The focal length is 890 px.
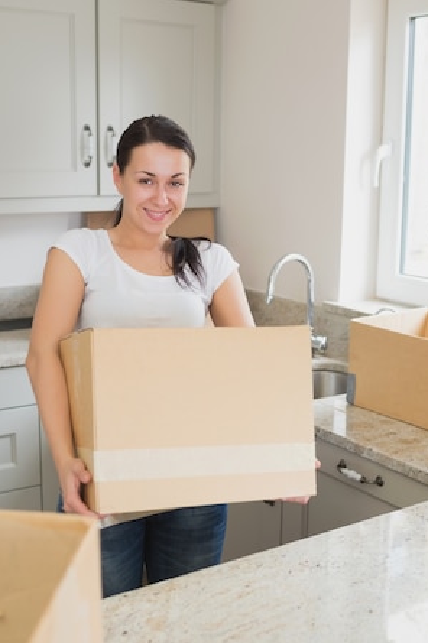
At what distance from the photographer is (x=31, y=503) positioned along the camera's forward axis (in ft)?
9.43

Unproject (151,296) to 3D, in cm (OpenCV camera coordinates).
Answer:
(-12, -5, 171)

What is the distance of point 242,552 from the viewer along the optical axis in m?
2.45

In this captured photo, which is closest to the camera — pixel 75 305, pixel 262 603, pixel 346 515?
pixel 262 603

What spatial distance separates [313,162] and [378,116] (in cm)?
26

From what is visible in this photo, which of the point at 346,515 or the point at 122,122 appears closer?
the point at 346,515

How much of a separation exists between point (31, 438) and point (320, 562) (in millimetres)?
1625

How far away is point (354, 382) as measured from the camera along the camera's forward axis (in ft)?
7.46

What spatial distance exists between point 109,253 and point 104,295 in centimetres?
8

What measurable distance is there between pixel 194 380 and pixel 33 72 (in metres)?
1.80

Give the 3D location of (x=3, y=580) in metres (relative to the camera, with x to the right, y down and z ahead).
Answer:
(-0.20, 0.24, 0.82)

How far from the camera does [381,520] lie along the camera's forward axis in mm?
1554

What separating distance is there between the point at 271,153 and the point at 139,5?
0.68m

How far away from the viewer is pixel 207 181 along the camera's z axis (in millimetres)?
3374

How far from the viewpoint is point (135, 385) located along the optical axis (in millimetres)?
1373

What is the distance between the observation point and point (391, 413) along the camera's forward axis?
7.18 feet

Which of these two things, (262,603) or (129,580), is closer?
(262,603)

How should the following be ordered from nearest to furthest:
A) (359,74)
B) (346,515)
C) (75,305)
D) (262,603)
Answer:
(262,603) → (75,305) → (346,515) → (359,74)

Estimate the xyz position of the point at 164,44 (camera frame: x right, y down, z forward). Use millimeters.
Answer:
(-175, -976, 3128)

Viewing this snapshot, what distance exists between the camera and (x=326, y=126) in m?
2.93

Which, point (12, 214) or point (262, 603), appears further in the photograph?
point (12, 214)

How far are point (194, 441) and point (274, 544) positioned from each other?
1.03 metres

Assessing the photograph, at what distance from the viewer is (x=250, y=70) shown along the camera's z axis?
3227 mm
